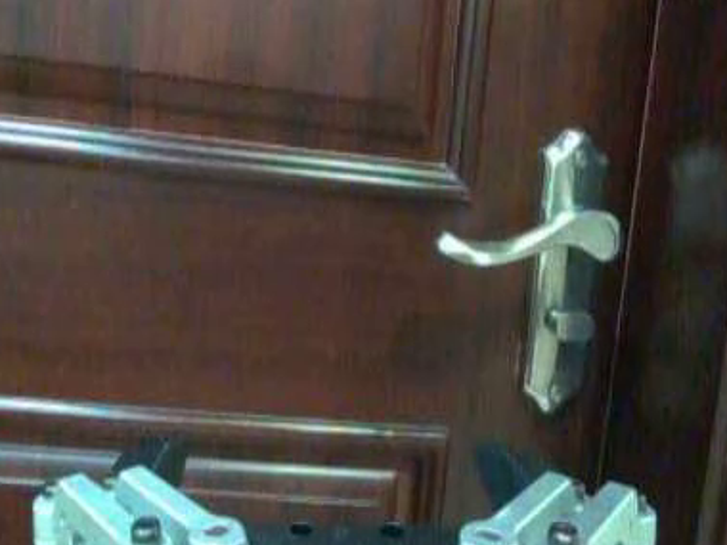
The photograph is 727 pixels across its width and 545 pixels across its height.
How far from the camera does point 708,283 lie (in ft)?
1.240

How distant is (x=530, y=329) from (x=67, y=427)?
1.043 ft

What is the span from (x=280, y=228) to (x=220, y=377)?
0.283 feet

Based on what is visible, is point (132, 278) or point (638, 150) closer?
point (132, 278)

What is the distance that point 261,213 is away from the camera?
1.324ft

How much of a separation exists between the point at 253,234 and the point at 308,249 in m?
0.037

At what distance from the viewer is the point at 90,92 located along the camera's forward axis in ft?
1.226

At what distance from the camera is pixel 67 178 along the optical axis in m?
0.377

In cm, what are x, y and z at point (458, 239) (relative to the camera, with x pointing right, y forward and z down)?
(5.7, 39.1, -1.5)

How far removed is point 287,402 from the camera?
0.428 meters

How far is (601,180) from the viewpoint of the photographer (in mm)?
438

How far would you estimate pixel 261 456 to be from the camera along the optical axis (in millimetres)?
431

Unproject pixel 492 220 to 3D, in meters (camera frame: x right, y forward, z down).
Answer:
(0.086, 0.435, -0.027)

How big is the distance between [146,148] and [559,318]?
0.285 meters

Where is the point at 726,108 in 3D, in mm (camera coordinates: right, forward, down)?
(202, 370, -70)

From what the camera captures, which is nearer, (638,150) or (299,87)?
(299,87)

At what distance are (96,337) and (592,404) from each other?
13.53 inches

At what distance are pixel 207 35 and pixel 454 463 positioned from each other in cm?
27.9

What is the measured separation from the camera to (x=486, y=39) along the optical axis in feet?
1.359

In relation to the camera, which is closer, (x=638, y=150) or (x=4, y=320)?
(x=4, y=320)

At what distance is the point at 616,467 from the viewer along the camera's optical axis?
0.448m
